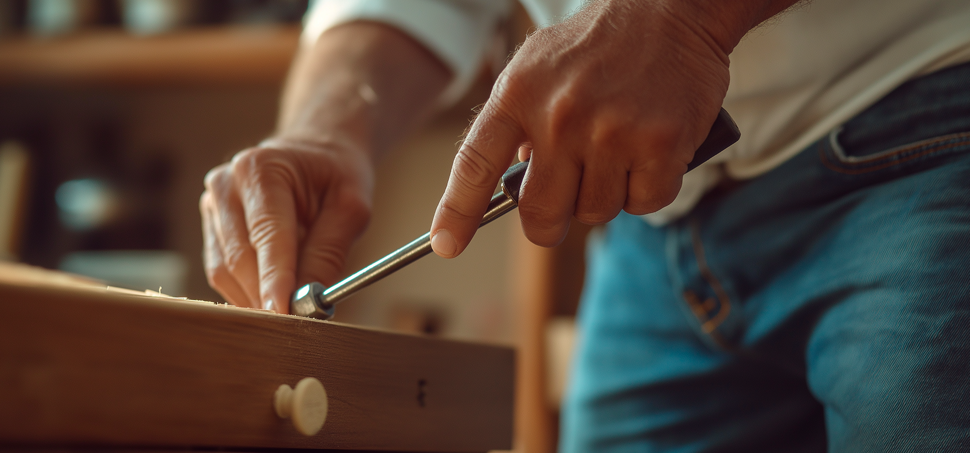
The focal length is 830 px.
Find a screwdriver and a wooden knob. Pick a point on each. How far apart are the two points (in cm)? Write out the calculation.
Screwdriver: at (500, 206), depth ≈ 46.9 cm
Wooden knob: at (303, 405), depth ≈ 38.9 cm
Offset in the image plane ≈ 13.3 cm
Depth offset = 46.9 - 38.9 = 8.0 cm
Distance = sqrt(offset in the image plane^2 + depth offset^2) = sqrt(13.3^2 + 8.0^2) = 15.5 cm
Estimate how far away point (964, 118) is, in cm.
51.2
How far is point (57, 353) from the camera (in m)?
0.312
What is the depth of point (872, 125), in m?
0.547
